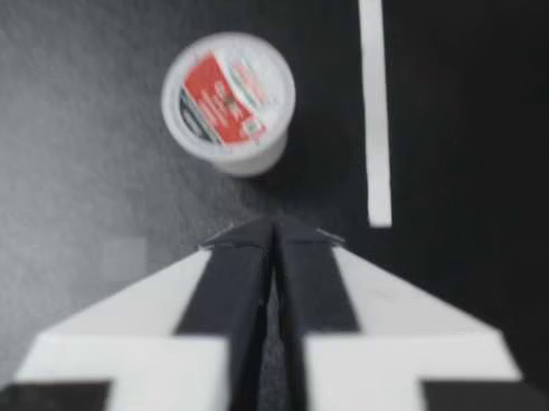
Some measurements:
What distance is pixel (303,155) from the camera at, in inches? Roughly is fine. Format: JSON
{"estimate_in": 12}
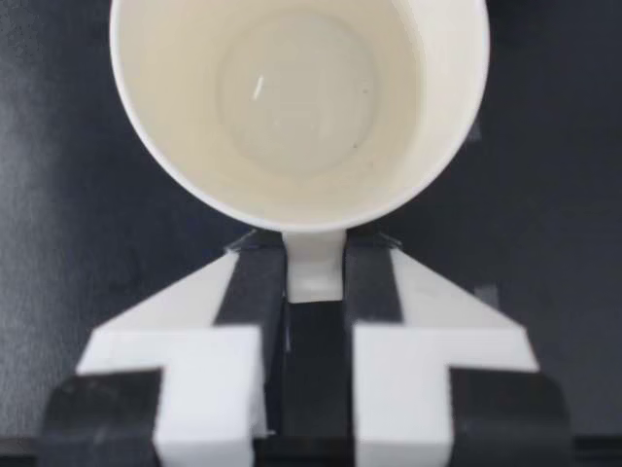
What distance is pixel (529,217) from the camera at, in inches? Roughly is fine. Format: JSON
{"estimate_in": 10}
